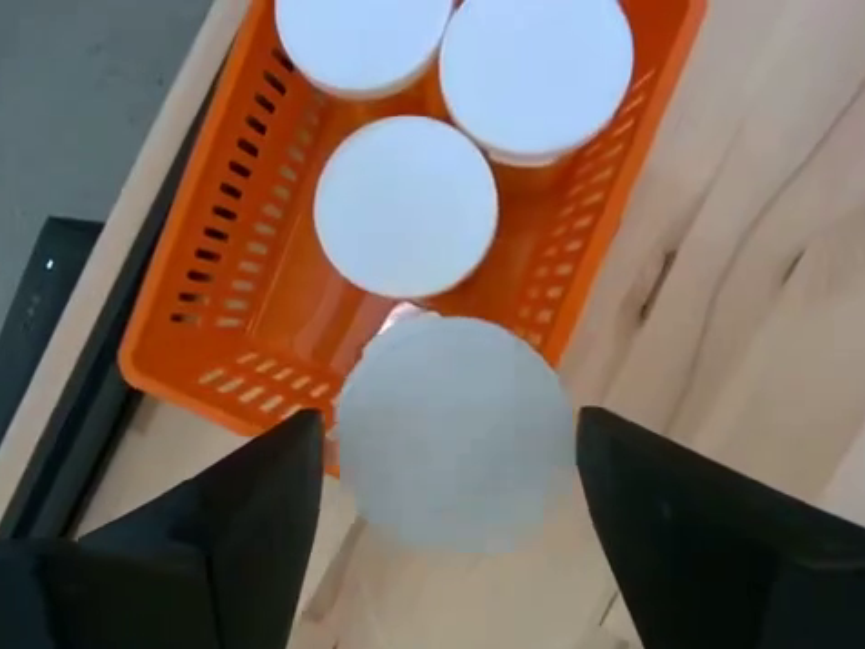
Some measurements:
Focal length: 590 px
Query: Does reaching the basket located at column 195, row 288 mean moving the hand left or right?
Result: left
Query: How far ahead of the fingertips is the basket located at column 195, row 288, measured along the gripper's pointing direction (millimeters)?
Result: 71 millimeters
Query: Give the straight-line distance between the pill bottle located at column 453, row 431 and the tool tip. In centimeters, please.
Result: 1.2 centimeters
